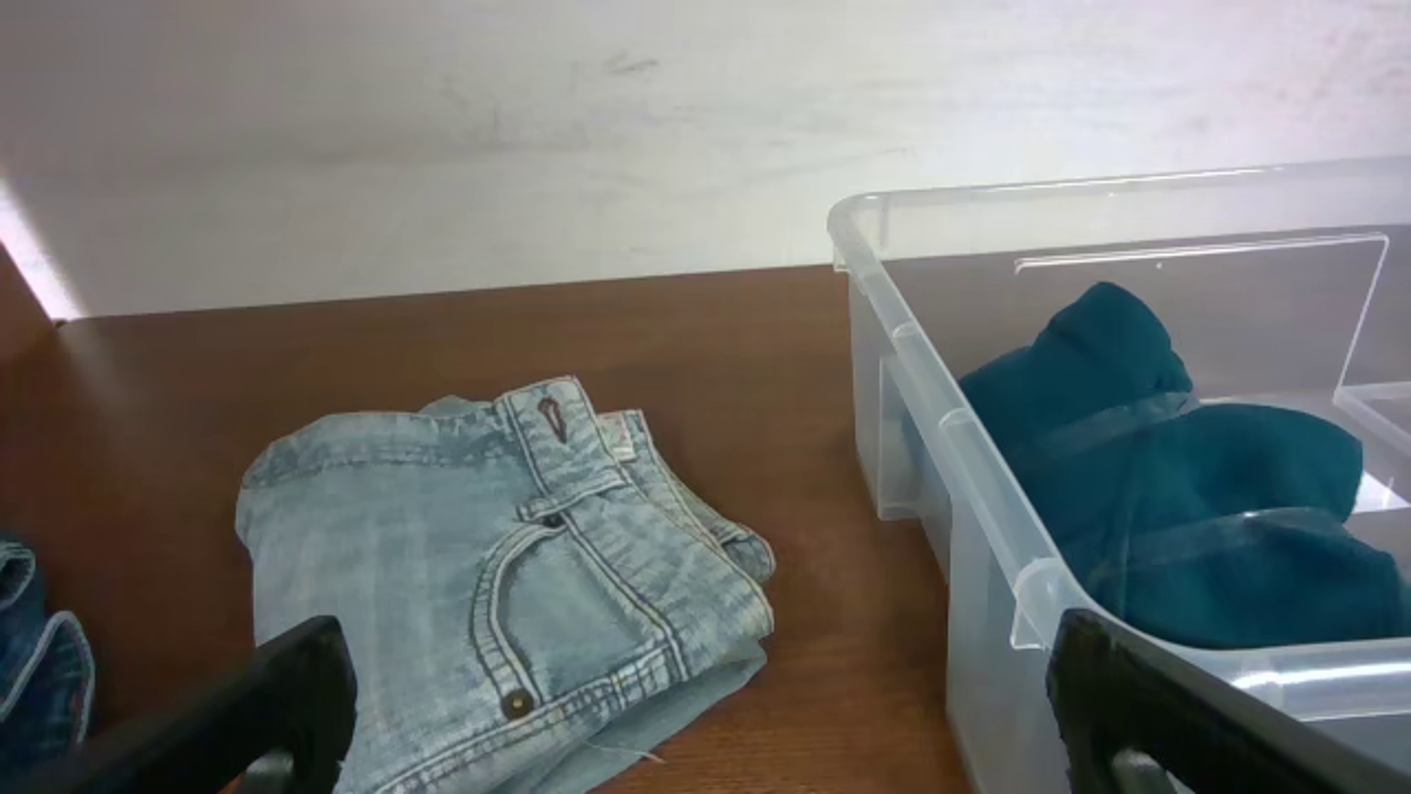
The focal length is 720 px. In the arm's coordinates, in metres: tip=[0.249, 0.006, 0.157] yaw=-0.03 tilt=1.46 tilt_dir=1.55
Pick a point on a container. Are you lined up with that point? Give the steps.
Container: at (1262, 252)
Where the gripper would land if lowered straight down: below the image
Gap right in the image ~ 0.276 m
Gap up in the image ~ 0.280 m
Image right, in the arm's axes = (cos(yaw), sin(yaw)) = (cos(-0.03), sin(-0.03)) = (1.000, -0.030)
Image up, in the arm's axes = (-sin(yaw), cos(yaw)) = (0.030, 1.000)
Move = gap right * image right + gap up * image up = 0.276 * (1.000, -0.030) + 0.280 * (0.030, 1.000) = (0.284, 0.272) m
New position = tip + move = (0.249, 0.006) + (0.284, 0.272) = (0.533, 0.278) m
Distance to move = sqrt(0.284**2 + 0.272**2) = 0.393 m
Lined up (within 0.02 m)? 0.393 >= 0.02, so no
